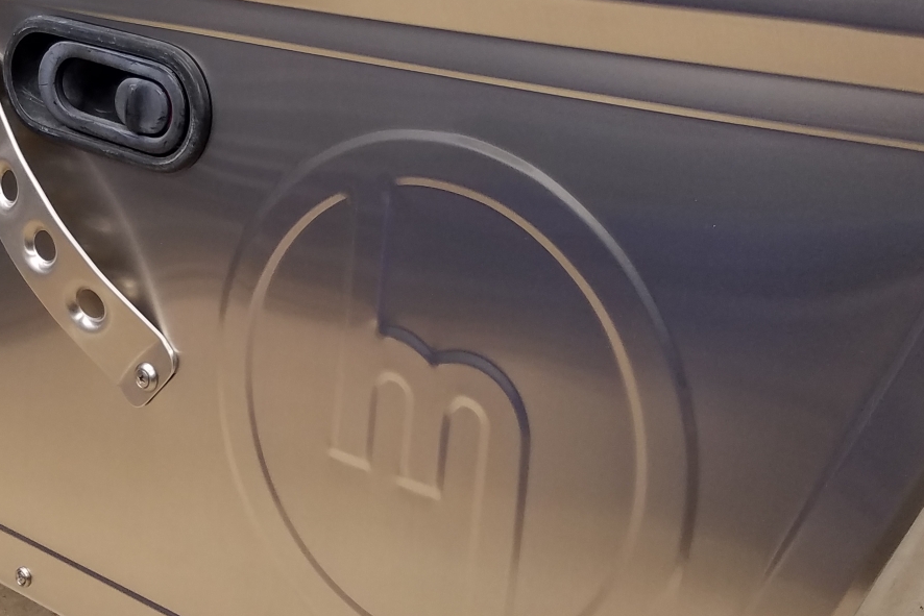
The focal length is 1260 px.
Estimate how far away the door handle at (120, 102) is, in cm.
67.3
